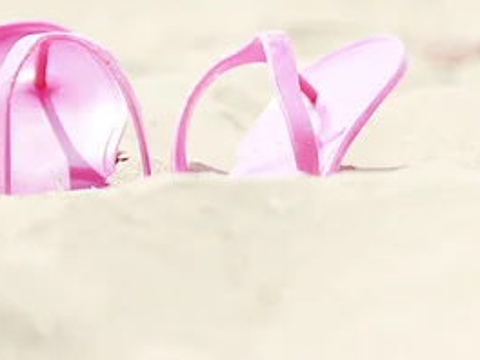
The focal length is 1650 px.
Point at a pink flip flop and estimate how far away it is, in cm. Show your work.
Location: (304, 104)
Edge pixels: (173, 159), (406, 62)
Size in the image = sqrt((406 - 173)^2 + (159 - 62)^2) = 252 px
Real size: about 15.0 cm
Depth = focal length * real size / size in the image = 1650 * 15.0 / 252 = 98.2 cm
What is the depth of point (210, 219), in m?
0.79
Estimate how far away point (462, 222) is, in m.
0.78
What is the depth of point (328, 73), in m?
1.04
